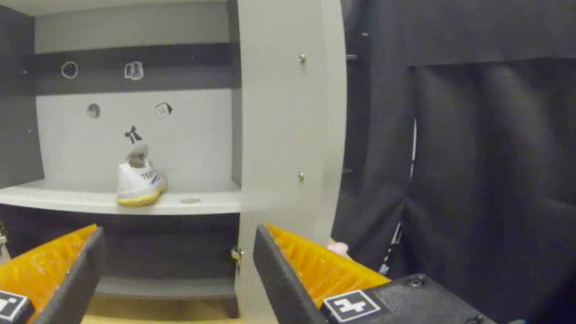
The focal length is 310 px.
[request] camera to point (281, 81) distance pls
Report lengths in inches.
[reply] Approximately 10.6 inches.
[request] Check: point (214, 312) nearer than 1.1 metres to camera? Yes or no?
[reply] Yes.
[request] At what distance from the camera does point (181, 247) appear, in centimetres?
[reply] Estimated at 63.5 centimetres.
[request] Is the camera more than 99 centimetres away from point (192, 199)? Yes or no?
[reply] No.
